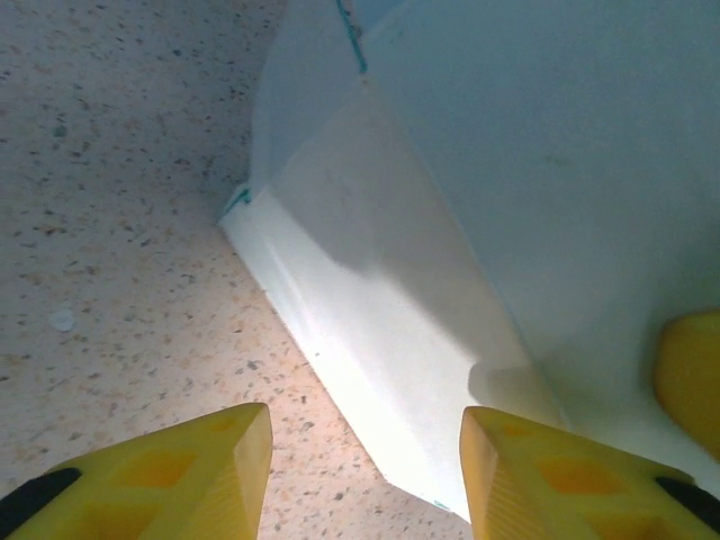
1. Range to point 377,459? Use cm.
20.3 centimeters.
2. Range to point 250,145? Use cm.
20.6 centimeters.
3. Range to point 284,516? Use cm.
18.6 centimeters.
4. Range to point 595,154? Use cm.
5.9 centimeters.
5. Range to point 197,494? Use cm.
5.9 centimeters.
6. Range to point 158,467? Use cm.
7.1 centimeters.
